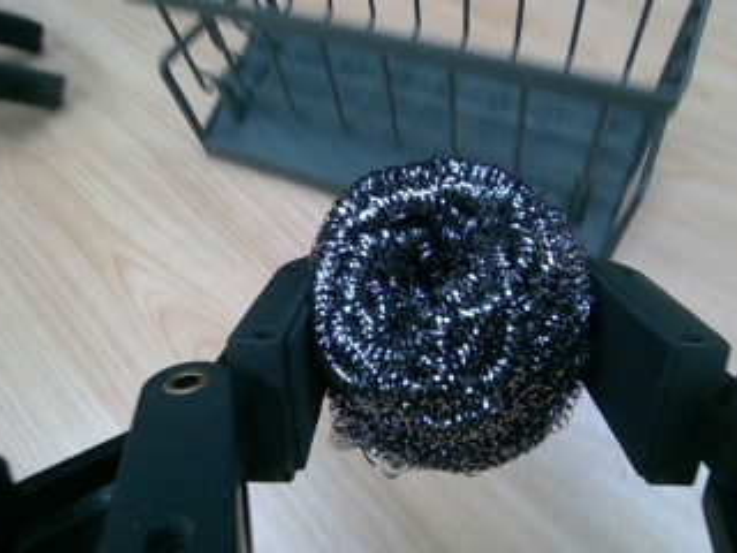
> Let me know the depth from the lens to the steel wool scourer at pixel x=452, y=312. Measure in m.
0.081
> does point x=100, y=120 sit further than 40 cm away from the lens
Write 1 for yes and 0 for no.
0
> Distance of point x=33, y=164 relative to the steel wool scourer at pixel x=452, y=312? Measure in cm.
33.8
